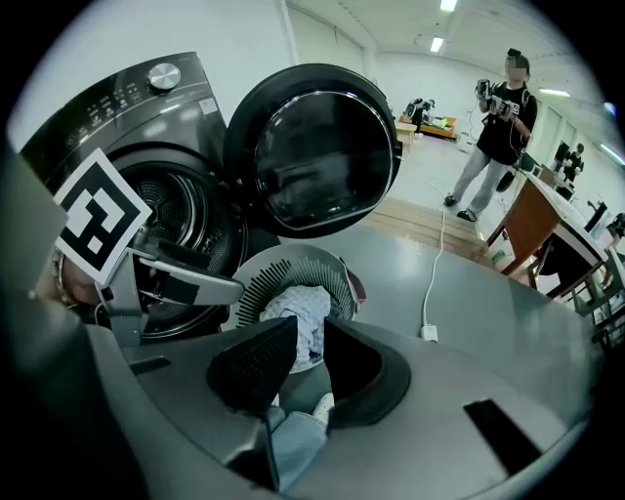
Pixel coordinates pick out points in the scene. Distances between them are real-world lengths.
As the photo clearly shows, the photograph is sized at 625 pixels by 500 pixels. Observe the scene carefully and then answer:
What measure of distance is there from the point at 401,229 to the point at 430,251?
291 millimetres

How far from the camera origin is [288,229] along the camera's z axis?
17.74 inches

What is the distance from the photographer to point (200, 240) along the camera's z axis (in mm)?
665

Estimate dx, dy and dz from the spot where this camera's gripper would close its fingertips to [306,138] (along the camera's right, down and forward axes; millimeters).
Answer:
(-4, -273, 151)

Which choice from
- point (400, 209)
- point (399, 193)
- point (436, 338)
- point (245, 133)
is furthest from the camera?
point (399, 193)

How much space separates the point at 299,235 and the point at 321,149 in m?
0.277

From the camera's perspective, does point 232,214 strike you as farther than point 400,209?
No

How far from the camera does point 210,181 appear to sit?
29.9cm

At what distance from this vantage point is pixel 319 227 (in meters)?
0.491

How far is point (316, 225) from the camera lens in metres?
0.395

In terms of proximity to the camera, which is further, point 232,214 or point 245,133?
point 232,214

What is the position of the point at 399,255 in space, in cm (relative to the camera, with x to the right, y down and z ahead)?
(44.0, 4.3, 66.6)

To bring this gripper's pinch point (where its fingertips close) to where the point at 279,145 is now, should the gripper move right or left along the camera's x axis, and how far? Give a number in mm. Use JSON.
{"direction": "left", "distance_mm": 56}

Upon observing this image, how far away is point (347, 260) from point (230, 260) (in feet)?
1.674

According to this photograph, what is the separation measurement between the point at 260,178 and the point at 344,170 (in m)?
0.199

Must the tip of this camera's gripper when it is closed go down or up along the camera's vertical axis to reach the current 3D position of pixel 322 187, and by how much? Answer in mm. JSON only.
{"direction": "up", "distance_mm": 202}

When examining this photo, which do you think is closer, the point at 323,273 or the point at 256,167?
the point at 256,167

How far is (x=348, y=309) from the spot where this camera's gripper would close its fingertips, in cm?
31.7

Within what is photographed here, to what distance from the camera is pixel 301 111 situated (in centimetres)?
21.7

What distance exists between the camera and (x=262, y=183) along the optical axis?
292mm

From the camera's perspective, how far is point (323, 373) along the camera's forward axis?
409 millimetres

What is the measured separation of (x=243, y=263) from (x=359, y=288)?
365 millimetres

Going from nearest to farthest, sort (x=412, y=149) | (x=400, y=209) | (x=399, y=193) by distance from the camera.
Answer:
(x=400, y=209)
(x=399, y=193)
(x=412, y=149)

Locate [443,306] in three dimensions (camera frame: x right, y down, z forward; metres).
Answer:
(0.554, 0.249, 0.466)

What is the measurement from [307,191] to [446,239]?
99.0 cm

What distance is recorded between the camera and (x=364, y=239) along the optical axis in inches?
30.30

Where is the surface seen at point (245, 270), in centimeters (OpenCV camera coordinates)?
(-20.1, 7.1, 42.4)
